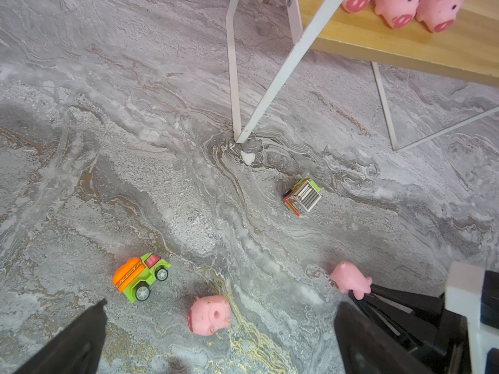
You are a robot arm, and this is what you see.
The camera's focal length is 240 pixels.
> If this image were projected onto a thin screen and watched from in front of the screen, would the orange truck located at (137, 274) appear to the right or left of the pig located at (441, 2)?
left
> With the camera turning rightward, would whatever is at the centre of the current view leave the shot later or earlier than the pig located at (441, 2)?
earlier
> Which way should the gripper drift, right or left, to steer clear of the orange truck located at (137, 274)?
right
